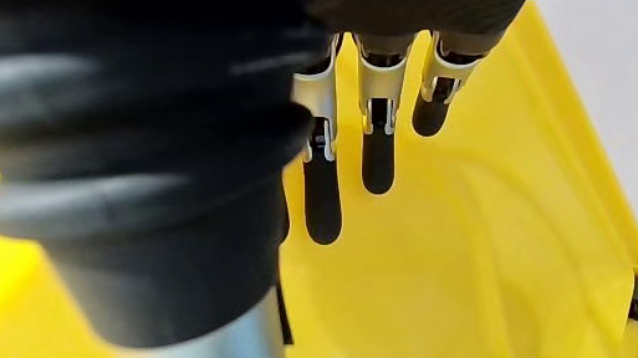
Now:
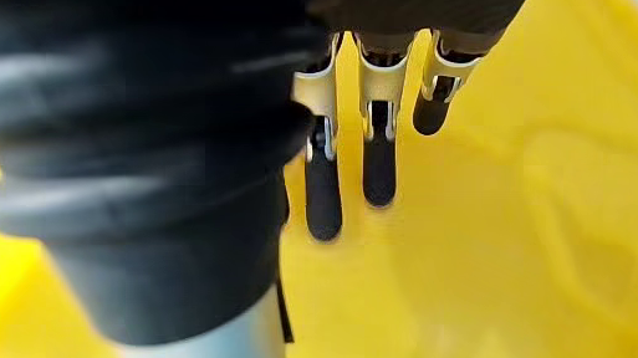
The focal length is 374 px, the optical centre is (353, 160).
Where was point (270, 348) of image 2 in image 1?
on the gripper
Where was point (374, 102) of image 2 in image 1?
on the gripper
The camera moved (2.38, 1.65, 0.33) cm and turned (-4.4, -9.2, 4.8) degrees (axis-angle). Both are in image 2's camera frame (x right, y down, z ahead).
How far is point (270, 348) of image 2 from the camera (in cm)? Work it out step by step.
In image 1: it moves with the camera, so can't triangulate
Depth by eye ~ 6.7 cm
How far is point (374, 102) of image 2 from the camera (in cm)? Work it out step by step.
In image 1: it moves with the camera, so can't triangulate
Depth by eye ~ 13.4 cm
